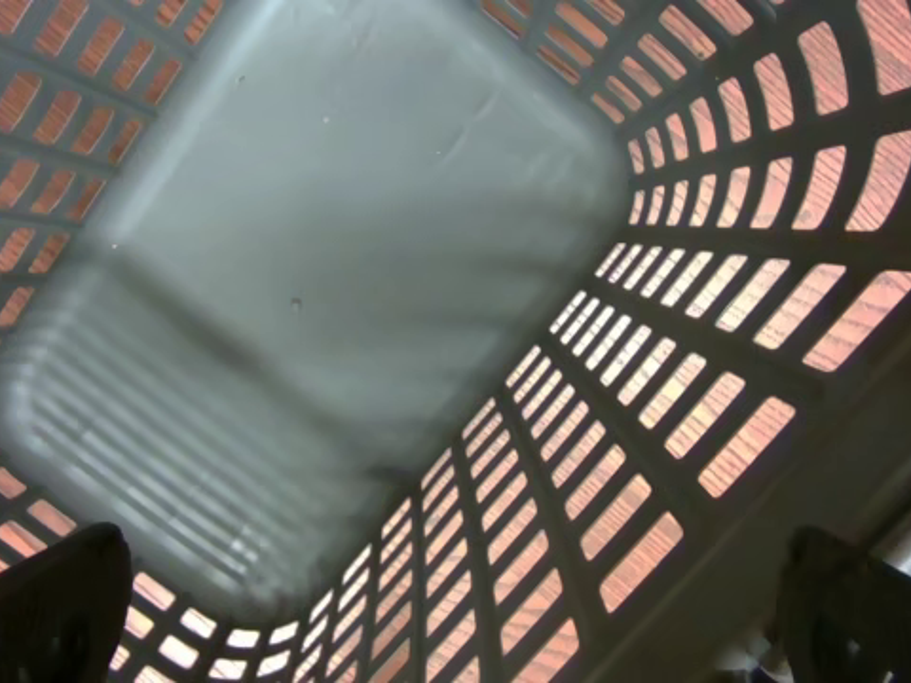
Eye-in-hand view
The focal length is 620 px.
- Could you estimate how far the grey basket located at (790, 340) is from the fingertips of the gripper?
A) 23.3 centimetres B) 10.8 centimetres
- B)
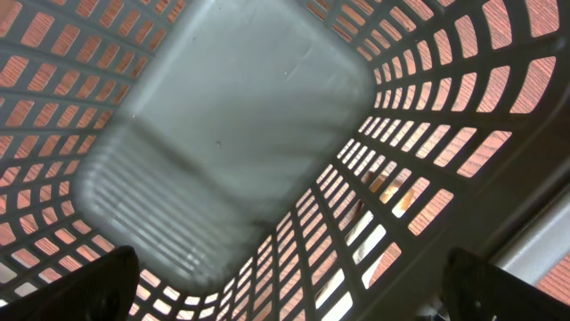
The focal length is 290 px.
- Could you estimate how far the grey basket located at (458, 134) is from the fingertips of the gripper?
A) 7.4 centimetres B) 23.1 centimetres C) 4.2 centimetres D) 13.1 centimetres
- D)
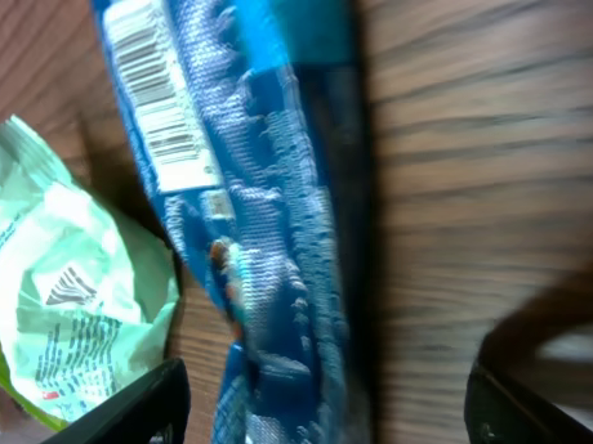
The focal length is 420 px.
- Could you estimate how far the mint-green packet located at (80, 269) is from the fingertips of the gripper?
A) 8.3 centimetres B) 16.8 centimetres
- A)
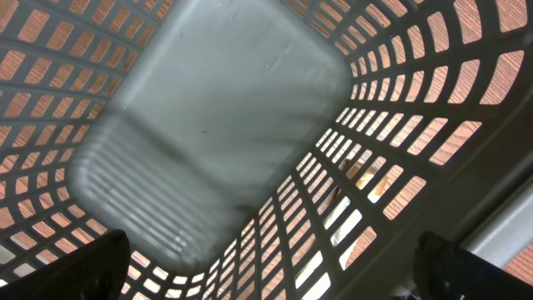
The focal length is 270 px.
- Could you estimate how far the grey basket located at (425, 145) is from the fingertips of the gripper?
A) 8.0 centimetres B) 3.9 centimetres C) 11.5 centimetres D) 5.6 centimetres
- C)
